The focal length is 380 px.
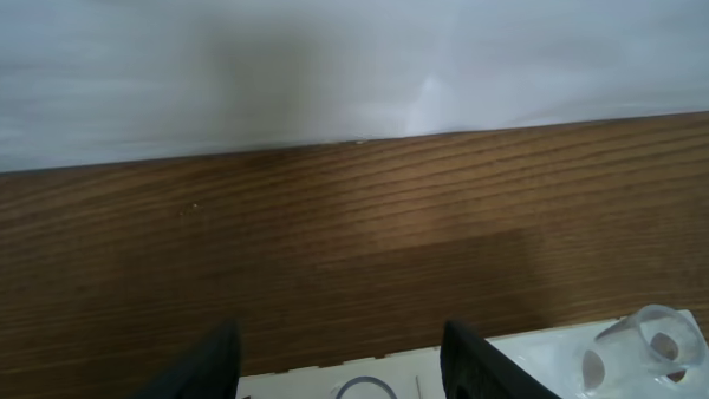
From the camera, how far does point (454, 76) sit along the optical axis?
0.763 ft

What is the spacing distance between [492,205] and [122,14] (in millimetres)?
234

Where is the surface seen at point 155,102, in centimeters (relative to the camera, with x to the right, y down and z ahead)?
(-11.3, -5.5, 21.2)

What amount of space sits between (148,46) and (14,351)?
18.4 centimetres

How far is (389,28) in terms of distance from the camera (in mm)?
195

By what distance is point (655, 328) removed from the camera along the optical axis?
0.486 ft

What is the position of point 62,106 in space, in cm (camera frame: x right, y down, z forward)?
(-16.2, -5.1, 20.4)

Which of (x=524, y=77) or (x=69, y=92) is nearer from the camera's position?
(x=69, y=92)

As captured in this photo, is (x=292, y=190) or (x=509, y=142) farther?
(x=509, y=142)

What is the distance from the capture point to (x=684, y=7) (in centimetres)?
21.1

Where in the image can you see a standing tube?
(368, 394)

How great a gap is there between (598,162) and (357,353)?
218 millimetres

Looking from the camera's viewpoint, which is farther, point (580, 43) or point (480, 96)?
point (480, 96)

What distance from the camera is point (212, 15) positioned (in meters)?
0.171

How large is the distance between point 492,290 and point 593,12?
16.3 cm

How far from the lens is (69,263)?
22.5cm

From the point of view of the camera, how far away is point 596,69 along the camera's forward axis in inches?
9.62

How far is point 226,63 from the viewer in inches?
7.71
